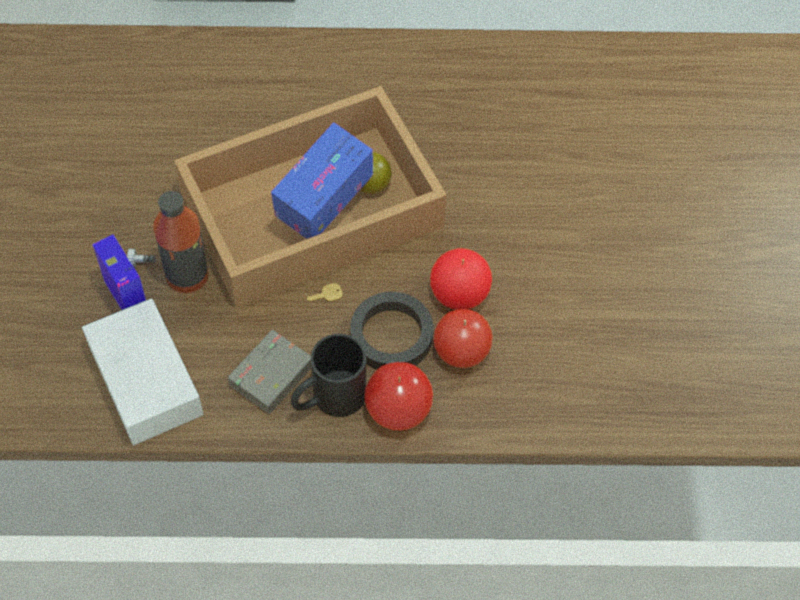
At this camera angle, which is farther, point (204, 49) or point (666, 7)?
point (666, 7)

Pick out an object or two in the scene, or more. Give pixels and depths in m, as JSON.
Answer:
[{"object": "key", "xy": [328, 293], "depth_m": 1.751}, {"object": "box", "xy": [143, 371], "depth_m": 1.634}]

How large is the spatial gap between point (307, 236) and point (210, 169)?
17.2 centimetres

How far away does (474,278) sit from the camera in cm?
169.1

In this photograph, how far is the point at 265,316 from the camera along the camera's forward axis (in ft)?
5.694

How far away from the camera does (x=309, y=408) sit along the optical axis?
1.644 m

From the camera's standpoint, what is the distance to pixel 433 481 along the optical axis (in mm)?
2566

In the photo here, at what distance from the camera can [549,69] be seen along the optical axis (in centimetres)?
195.6

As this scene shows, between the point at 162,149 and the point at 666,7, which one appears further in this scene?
the point at 666,7

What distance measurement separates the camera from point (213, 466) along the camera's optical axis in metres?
2.575

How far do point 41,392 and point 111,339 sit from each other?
0.114 metres

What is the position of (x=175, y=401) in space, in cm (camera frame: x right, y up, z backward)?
(-26.9, -12.2, -161.4)

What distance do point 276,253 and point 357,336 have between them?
5.76 inches

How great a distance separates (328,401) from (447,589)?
56.6 centimetres

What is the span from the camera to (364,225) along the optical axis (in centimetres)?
172.0

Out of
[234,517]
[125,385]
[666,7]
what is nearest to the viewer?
[125,385]

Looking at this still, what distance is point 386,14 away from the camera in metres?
3.174

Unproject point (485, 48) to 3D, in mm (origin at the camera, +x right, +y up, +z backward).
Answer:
(125, 369, -1974)
